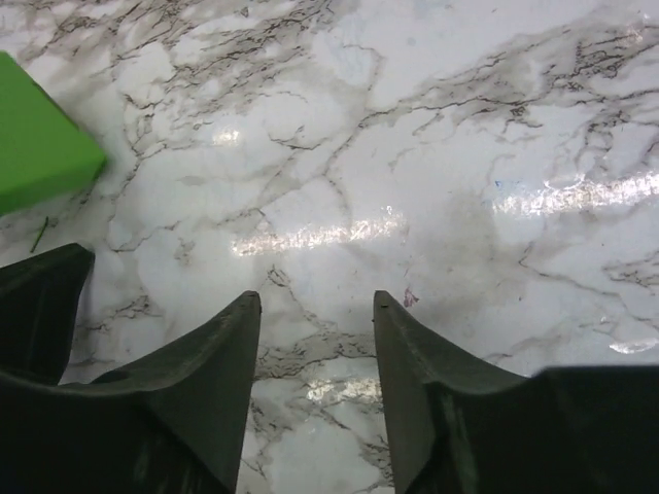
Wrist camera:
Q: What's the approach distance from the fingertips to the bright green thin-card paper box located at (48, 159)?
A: Around 102 millimeters forward.
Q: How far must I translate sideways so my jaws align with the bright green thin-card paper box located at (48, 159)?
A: It's 151 millimeters left.
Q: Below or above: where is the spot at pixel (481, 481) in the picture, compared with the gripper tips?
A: The spot at pixel (481, 481) appears below the gripper tips in the picture.
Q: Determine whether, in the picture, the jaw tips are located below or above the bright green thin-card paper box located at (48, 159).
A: The jaw tips appear below the bright green thin-card paper box located at (48, 159) in the picture.
